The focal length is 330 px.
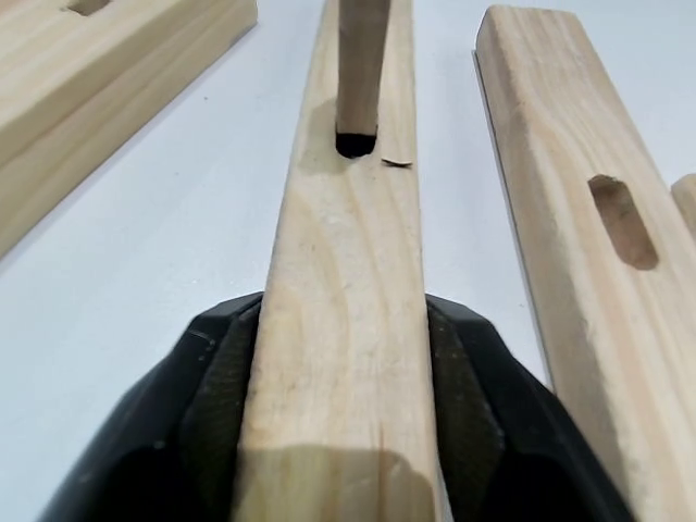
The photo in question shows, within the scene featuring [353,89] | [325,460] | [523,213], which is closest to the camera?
[325,460]

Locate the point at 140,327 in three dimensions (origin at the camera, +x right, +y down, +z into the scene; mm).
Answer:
(-63, 15, 101)

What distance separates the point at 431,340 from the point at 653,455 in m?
0.05

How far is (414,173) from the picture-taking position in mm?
101

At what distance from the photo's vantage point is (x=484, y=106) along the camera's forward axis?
167 mm

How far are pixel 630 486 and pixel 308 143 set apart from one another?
0.12m

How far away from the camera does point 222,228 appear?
0.12m

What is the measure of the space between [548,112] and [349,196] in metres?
0.10

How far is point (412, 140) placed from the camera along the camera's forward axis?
10.6 centimetres

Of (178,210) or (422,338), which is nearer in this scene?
(422,338)

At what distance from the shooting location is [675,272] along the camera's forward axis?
0.09m

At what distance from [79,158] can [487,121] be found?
17.6cm

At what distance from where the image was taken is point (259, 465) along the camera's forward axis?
65 mm

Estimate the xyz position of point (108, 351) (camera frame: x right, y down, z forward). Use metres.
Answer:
(-0.070, 0.021, 0.097)

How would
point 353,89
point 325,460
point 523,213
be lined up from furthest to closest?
point 523,213 > point 353,89 > point 325,460

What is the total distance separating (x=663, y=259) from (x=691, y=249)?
1.2cm

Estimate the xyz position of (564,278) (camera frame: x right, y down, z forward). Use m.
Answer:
(0.063, 0.000, 0.096)

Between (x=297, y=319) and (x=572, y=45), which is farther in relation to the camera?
(x=572, y=45)

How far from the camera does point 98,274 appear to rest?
10.9 centimetres

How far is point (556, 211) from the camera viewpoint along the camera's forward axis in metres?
0.10

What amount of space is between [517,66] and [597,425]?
0.14 metres

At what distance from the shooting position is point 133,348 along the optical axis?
3.87 inches

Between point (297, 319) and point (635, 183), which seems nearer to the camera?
point (297, 319)
